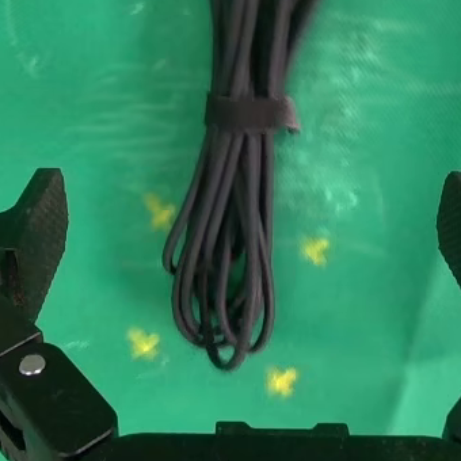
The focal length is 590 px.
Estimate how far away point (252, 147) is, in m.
0.221
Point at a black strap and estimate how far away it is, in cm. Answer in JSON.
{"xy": [237, 114], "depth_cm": 21.5}
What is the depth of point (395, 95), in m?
0.231
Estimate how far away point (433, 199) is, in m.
0.237
